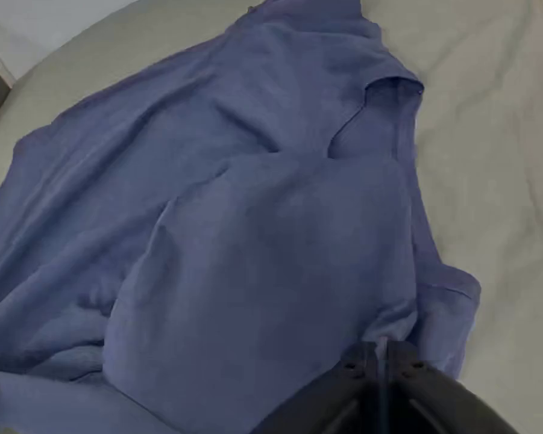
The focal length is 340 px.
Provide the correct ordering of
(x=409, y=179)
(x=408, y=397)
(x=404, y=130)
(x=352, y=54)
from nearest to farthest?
1. (x=408, y=397)
2. (x=409, y=179)
3. (x=404, y=130)
4. (x=352, y=54)

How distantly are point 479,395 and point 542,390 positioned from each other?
0.118ft

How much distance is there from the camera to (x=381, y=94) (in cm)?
27.2

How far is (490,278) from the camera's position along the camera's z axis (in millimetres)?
169

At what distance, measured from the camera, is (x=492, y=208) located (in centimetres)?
18.9

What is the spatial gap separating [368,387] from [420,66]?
0.990 ft

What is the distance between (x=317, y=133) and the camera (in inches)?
10.60

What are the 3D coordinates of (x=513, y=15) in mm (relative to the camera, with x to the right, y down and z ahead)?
(277, -254, 293)

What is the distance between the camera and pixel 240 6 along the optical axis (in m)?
0.504

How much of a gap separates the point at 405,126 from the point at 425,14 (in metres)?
0.210

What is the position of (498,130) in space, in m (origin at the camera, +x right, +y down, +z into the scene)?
(0.172, -0.068, 0.217)

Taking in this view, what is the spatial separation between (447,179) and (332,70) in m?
0.160

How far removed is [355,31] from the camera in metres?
0.333

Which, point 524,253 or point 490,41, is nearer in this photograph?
point 524,253

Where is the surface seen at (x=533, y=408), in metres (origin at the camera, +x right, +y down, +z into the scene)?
(0.127, 0.105, 0.123)

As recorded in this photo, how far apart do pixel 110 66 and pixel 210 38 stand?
0.762 feet

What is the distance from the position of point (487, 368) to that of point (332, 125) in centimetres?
21.1

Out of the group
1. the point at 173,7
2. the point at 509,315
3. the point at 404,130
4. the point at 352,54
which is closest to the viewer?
the point at 509,315

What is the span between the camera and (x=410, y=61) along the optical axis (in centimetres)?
29.3

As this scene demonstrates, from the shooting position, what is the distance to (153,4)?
73.0cm

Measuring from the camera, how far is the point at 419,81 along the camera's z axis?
0.262 m

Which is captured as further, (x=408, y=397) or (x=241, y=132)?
(x=241, y=132)

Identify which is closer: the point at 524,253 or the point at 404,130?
the point at 524,253
